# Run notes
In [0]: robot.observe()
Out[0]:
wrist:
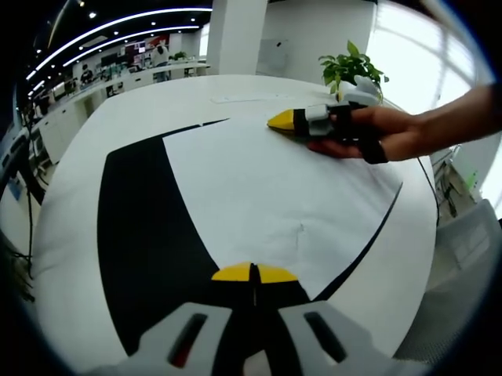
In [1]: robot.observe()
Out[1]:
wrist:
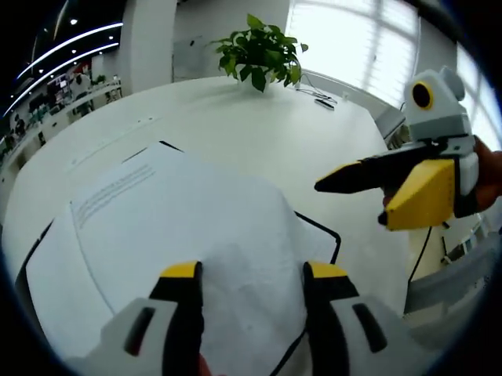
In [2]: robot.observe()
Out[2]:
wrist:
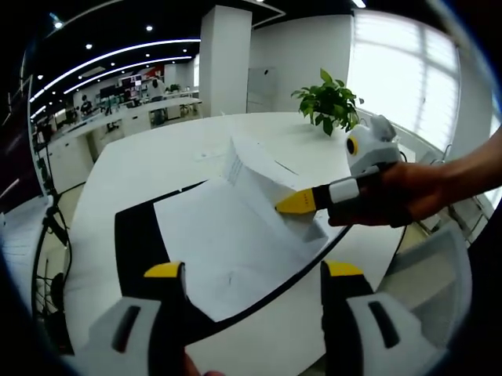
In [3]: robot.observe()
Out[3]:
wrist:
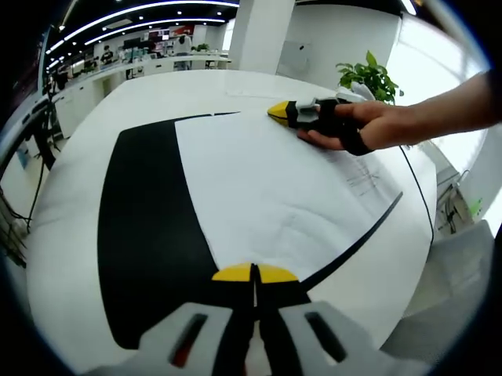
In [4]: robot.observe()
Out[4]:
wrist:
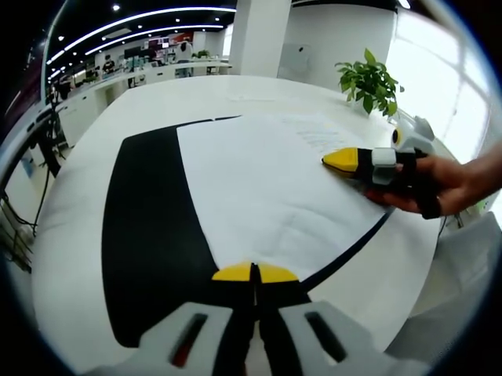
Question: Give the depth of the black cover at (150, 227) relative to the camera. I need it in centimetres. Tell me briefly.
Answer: The black cover at (150, 227) sits 13.2 cm from the camera.

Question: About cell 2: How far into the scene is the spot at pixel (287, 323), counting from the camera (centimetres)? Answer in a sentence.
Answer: The spot at pixel (287, 323) has a depth from the camera of 16.4 cm.

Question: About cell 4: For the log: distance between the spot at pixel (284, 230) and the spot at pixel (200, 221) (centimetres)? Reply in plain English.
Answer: Straight-line distance, the spot at pixel (284, 230) to the spot at pixel (200, 221): 7.7 cm.

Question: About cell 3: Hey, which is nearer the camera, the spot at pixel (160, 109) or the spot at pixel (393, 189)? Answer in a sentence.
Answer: The spot at pixel (160, 109) and the spot at pixel (393, 189) differ in depth, and the closer of them is the spot at pixel (393, 189).

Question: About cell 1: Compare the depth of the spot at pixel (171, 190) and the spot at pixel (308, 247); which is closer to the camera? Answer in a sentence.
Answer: When the spot at pixel (171, 190) and the spot at pixel (308, 247) are compared by distance to the camera, the closer is the spot at pixel (308, 247).

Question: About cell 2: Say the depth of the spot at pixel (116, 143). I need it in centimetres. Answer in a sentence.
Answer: The distance between the lens and the spot at pixel (116, 143) is 68.4 cm.

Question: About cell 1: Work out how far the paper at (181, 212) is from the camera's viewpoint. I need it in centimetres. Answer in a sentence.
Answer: The distance between the lens and the paper at (181, 212) is 15.3 cm.

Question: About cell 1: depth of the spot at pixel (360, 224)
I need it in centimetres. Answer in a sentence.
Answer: Relative to the camera, the spot at pixel (360, 224) sits at a depth of 18.0 cm.

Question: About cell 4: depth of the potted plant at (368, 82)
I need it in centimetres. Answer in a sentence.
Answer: The range from the camera to the potted plant at (368, 82) is 53.6 cm.

